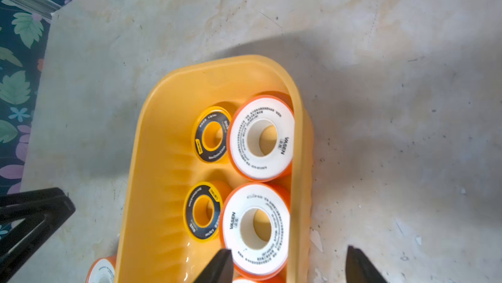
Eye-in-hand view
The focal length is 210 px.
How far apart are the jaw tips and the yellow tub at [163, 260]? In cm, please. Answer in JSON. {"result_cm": 16.5}
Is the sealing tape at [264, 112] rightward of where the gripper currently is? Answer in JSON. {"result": false}
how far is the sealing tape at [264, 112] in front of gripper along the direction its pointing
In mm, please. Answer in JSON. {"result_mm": 111}
